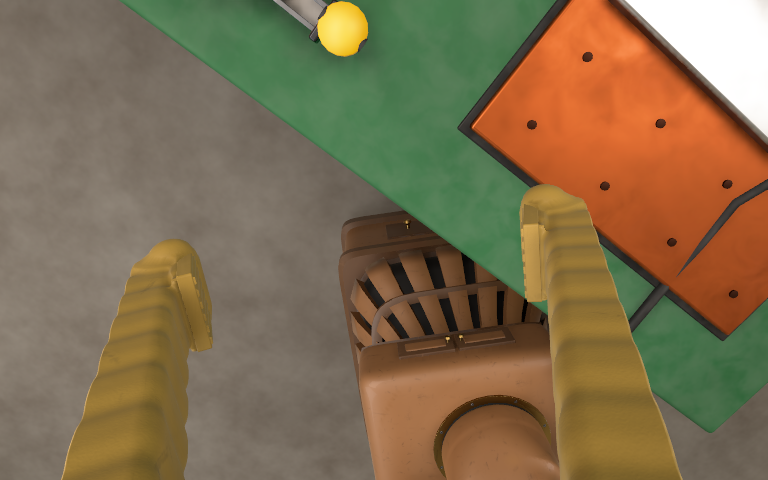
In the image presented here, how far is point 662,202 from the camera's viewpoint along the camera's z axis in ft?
2.23

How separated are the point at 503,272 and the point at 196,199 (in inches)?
41.22

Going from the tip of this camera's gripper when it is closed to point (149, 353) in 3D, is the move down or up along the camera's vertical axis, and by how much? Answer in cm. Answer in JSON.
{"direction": "down", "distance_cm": 2.5}

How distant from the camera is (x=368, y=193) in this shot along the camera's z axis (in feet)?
4.88

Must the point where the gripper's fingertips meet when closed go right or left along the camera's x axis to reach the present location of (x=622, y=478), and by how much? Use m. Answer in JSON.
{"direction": "right", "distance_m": 0.046}

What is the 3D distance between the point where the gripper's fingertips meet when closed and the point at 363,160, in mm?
437

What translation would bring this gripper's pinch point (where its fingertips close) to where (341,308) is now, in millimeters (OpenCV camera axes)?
(-123, 208, 1364)

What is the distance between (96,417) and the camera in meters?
0.11

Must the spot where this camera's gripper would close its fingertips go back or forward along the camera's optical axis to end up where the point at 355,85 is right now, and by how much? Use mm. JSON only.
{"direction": "forward", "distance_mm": 394}

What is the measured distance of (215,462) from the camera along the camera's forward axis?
175.7 cm

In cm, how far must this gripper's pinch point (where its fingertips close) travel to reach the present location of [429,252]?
96.2

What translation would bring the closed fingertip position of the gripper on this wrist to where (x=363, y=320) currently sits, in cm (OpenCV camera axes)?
(-3.8, 18.0, 94.9)

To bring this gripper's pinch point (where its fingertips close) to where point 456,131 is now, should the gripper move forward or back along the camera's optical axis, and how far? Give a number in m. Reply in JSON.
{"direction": "forward", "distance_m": 0.417}

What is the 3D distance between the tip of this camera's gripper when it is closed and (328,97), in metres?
0.44

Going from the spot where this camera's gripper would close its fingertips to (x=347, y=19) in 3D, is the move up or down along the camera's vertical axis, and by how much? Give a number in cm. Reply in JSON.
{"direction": "up", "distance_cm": 19.1}

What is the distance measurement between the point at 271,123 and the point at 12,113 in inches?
27.13

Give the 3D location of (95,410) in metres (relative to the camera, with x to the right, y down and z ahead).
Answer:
(-0.066, 0.039, 0.117)

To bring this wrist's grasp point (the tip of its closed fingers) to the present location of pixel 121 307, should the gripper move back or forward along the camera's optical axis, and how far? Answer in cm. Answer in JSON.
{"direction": "back", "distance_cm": 6.0}

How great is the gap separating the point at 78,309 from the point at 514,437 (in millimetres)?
1366

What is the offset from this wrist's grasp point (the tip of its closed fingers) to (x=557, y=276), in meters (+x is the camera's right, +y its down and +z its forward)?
(0.060, 0.005, -0.083)
